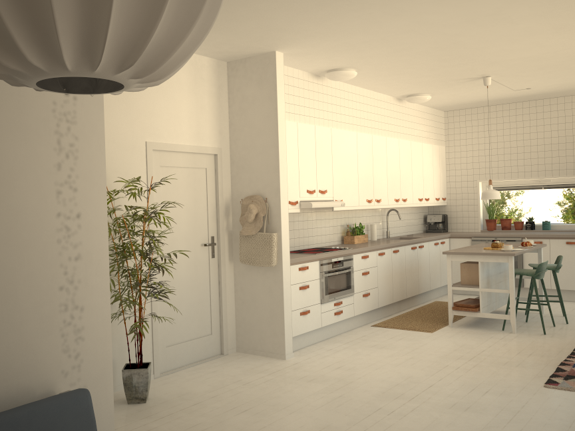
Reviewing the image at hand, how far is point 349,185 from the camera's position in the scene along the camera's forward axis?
7125mm

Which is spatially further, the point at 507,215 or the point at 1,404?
the point at 507,215

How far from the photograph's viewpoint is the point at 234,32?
489 centimetres

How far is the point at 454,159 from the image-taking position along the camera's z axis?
9625 mm

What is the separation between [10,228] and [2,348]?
17.6 inches

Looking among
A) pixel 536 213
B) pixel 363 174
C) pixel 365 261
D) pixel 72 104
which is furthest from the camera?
pixel 536 213

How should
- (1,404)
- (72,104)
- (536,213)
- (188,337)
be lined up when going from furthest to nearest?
(536,213)
(188,337)
(72,104)
(1,404)

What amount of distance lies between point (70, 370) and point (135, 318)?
2047 millimetres

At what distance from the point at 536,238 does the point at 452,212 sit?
155 cm

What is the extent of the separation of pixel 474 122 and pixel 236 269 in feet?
17.6

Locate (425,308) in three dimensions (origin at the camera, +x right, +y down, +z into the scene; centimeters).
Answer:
(185, 124, 798)

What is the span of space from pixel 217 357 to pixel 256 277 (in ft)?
2.79

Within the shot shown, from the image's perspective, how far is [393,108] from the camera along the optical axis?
8177 mm

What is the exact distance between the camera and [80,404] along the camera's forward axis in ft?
7.17

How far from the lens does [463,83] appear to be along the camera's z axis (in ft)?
24.3

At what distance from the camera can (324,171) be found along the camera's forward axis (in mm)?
6680

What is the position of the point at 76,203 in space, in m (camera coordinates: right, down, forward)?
(-0.88, -0.05, 2.44)

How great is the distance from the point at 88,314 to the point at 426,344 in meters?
4.29

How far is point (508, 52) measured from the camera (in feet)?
19.4

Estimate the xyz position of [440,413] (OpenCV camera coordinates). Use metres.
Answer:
(1.04, 1.35, 4.06)

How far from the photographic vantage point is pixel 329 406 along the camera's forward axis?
4.24 meters

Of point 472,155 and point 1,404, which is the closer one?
point 1,404

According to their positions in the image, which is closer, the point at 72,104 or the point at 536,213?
the point at 72,104
